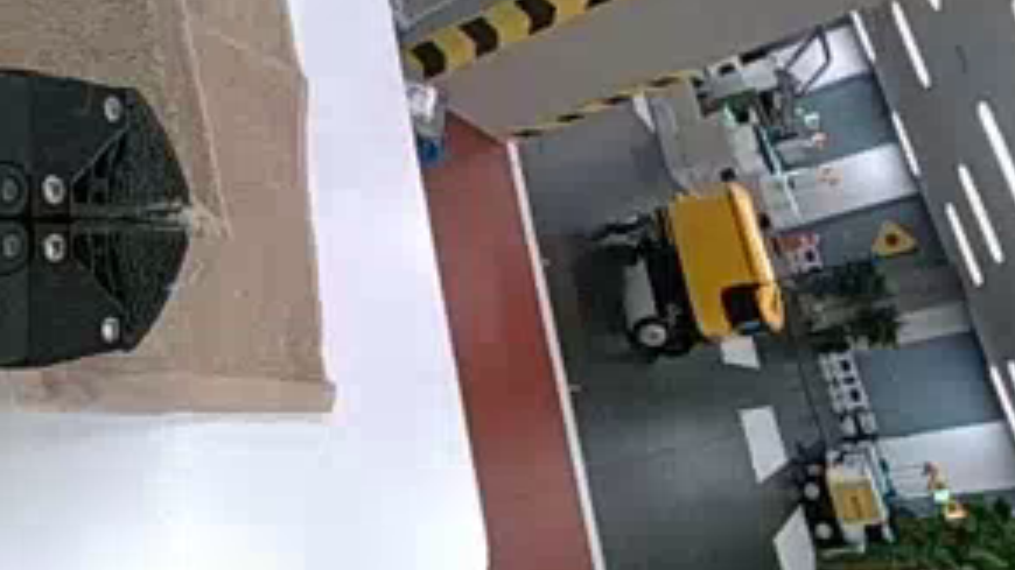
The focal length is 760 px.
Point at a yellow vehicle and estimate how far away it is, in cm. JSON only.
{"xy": [701, 295], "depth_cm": 376.6}
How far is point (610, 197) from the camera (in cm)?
454.5
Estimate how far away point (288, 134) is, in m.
0.423
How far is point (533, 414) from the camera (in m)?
2.636
